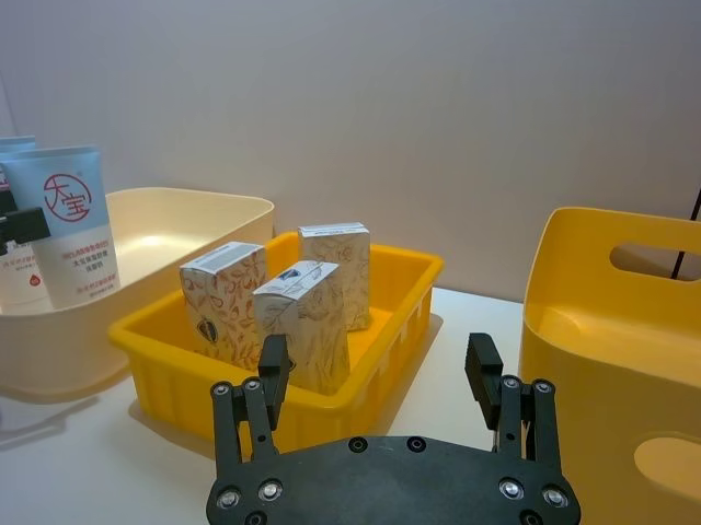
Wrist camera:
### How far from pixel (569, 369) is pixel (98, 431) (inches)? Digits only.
12.1

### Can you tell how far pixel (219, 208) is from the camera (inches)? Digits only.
23.8

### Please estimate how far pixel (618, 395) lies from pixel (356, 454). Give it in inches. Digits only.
5.4

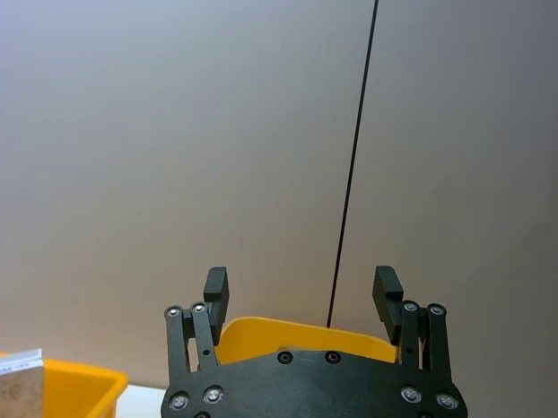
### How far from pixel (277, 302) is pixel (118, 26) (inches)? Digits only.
15.2

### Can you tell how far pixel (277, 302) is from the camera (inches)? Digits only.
17.7

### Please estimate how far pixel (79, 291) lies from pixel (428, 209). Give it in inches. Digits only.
17.9

